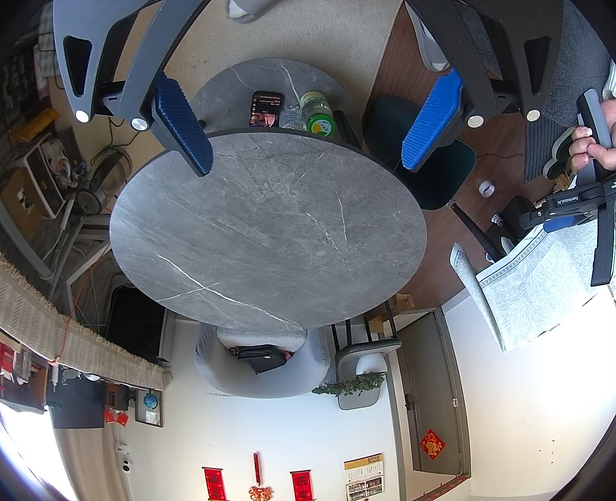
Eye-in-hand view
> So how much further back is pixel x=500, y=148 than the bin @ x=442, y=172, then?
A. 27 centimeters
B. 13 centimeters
B
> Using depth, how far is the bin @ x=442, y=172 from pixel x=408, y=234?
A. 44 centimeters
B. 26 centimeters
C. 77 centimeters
A
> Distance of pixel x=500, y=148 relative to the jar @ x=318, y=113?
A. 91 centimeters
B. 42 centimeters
A
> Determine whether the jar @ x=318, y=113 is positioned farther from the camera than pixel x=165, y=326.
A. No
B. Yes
A
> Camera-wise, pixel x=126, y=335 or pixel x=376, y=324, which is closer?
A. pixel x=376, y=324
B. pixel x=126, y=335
B
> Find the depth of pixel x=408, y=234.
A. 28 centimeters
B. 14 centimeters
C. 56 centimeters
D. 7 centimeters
A
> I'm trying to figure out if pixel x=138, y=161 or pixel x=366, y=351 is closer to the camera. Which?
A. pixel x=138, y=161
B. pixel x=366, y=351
A
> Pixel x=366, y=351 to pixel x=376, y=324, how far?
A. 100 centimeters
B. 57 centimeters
B
